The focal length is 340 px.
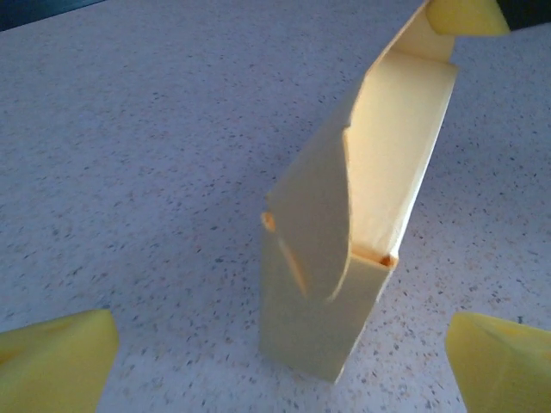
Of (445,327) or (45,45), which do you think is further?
(45,45)

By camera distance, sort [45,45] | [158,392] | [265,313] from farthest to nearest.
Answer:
1. [45,45]
2. [158,392]
3. [265,313]

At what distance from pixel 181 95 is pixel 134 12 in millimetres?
220

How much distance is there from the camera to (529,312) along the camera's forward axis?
0.20 meters

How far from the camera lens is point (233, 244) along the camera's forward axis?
22.7cm

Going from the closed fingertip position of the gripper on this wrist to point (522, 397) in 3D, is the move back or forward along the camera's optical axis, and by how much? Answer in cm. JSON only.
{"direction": "back", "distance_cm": 2.7}

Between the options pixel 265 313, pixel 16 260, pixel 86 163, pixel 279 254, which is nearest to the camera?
pixel 279 254

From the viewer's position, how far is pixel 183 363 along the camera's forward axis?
180mm

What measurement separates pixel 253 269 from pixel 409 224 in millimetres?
116

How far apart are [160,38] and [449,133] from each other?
0.35 m

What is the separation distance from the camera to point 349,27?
1.431 feet

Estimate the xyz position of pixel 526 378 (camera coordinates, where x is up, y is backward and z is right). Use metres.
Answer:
(-0.034, -0.065, 0.049)

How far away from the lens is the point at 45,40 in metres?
0.41

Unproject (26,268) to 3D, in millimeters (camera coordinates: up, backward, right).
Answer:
(-41, -214, -161)

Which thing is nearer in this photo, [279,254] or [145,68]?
[279,254]

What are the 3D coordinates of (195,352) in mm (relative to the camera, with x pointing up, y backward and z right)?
(-80, -183, -44)

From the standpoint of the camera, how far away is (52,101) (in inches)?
12.84

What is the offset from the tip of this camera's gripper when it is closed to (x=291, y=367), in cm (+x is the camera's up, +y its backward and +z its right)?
(-5.1, -8.3, 0.7)

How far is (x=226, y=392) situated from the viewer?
0.17 metres

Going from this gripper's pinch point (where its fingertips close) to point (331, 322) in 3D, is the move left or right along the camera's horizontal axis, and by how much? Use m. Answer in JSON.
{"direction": "right", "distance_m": 0.019}

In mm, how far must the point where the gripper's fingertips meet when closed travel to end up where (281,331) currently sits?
58

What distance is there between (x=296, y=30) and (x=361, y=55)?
96 millimetres

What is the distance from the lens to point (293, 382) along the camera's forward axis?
0.573 feet

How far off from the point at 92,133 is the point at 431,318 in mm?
305

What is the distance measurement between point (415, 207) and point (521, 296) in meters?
0.09

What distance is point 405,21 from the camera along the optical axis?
0.45m

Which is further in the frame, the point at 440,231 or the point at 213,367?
the point at 440,231
